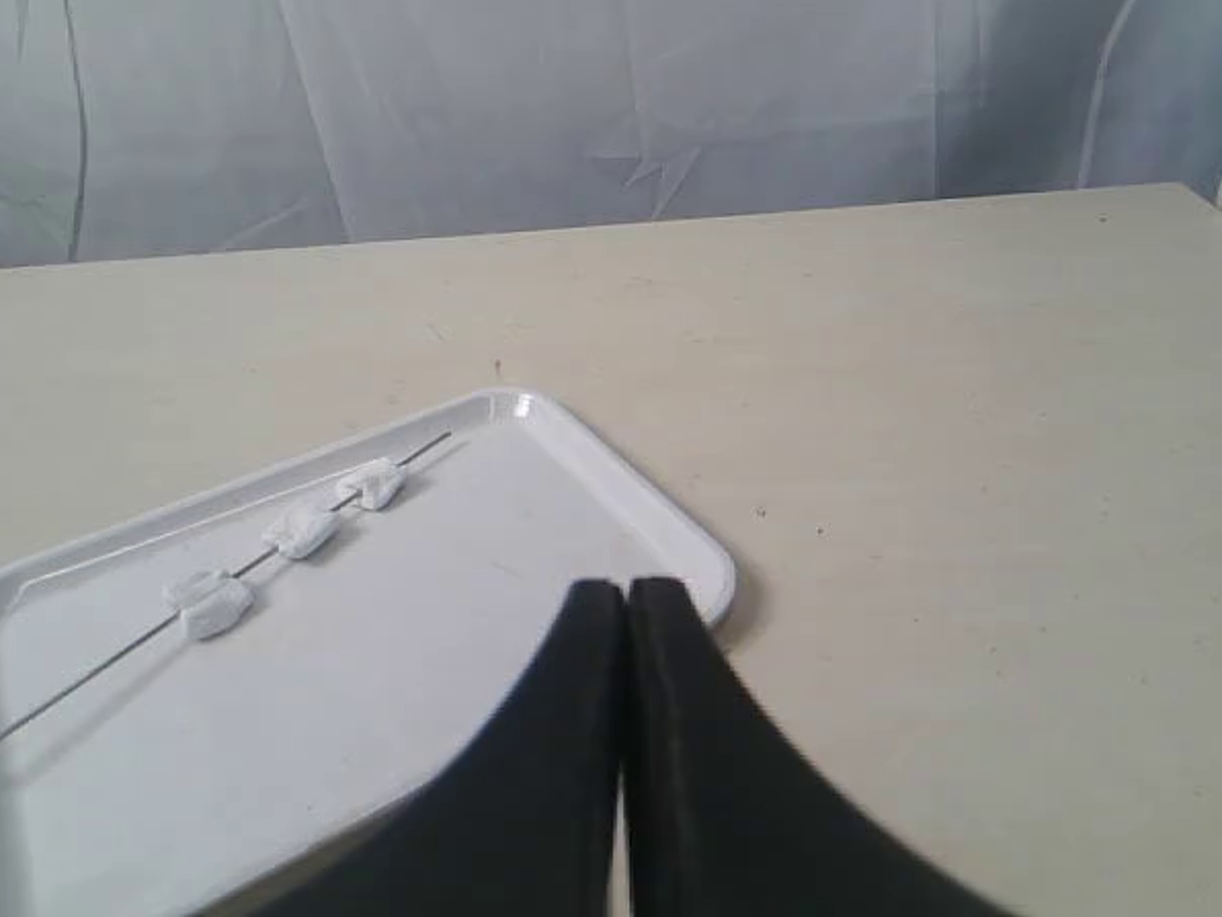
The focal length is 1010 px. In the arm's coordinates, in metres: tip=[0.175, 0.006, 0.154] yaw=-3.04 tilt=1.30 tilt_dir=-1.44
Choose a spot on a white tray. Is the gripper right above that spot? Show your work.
White tray: pixel (206, 762)
Going straight down, the gripper lands: below the image
Error right in the image: about -0.157 m
Error up in the image: about 0.120 m
Image right, in the arm's axes = (cos(yaw), sin(yaw)) = (cos(-3.04), sin(-3.04)) = (-0.995, -0.101)
Image up, in the arm's axes = (-sin(yaw), cos(yaw)) = (0.101, -0.995)
Move = error right * image right + error up * image up = -0.157 * (-0.995, -0.101) + 0.120 * (0.101, -0.995) = (0.168, -0.104) m
Goal = tip + move = (0.175, 0.006) + (0.168, -0.104) = (0.343, -0.098) m
Length of the move = sqrt(0.168^2 + (-0.104)^2) = 0.198 m
Lined up (within 0.02 m)? 0.198 >= 0.02, so no
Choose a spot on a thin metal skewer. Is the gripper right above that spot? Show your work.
Thin metal skewer: pixel (13, 727)
Going straight down, the gripper lands: below the image
Error right in the image: about -0.230 m
Error up in the image: about 0.138 m
Image right, in the arm's axes = (cos(yaw), sin(yaw)) = (cos(-3.04), sin(-3.04)) = (-0.995, -0.101)
Image up, in the arm's axes = (-sin(yaw), cos(yaw)) = (0.101, -0.995)
Move = error right * image right + error up * image up = -0.230 * (-0.995, -0.101) + 0.138 * (0.101, -0.995) = (0.243, -0.114) m
Goal = tip + move = (0.175, 0.006) + (0.243, -0.114) = (0.418, -0.108) m
Length of the move = sqrt(0.243^2 + (-0.114)^2) = 0.268 m
Lined up (within 0.02 m)? 0.268 >= 0.02, so no
